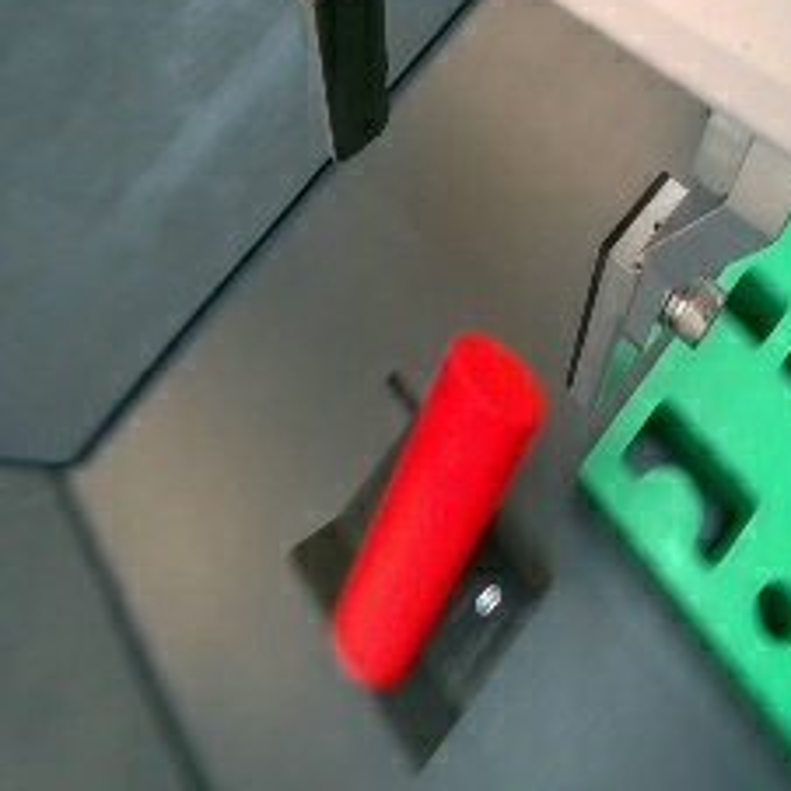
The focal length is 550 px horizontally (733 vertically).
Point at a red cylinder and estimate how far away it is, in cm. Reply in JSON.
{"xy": [481, 414], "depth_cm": 23.7}
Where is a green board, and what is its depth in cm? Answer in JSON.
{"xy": [750, 470], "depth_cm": 28.5}
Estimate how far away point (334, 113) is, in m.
0.141
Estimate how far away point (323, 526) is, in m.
0.369
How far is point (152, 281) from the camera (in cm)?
40.7
